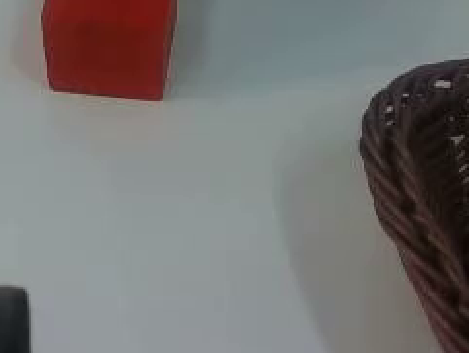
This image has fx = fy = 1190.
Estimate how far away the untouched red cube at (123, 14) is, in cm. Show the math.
Real size ≈ 5.1 cm
Endpoints: (44, 7), (176, 19)
Size in pixels = sqrt((176 - 44)^2 + (19 - 7)^2) = 133 px
Distance from the camera = focal length * real size / size in pixels = 1190 * 5.1 / 133 = 45.6 cm
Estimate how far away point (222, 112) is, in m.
0.48
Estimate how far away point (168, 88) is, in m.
0.49
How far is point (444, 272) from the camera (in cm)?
36.3
